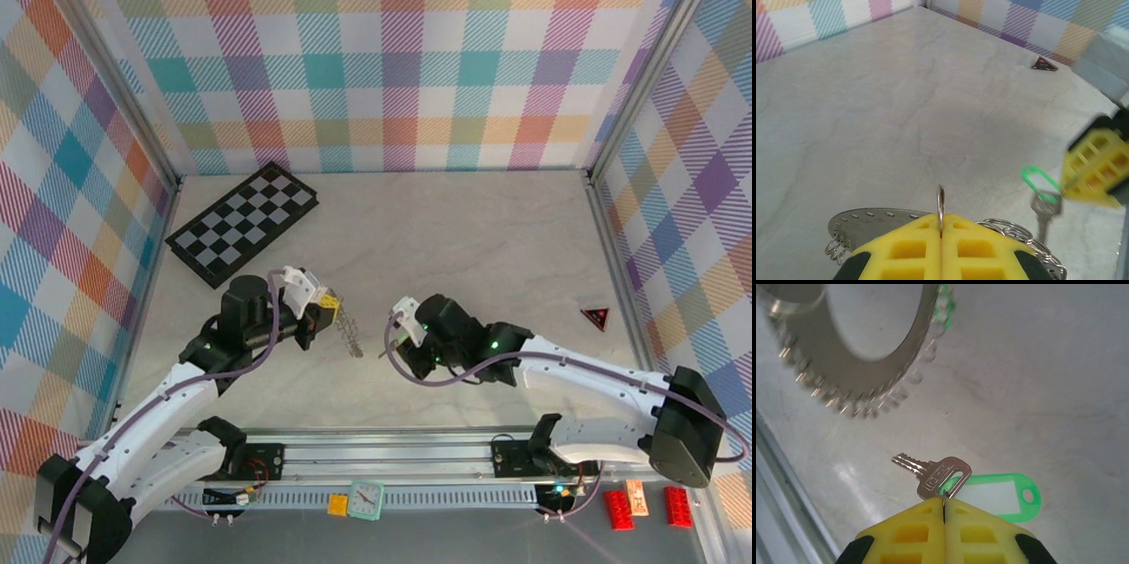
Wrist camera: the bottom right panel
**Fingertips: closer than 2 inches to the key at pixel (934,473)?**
yes

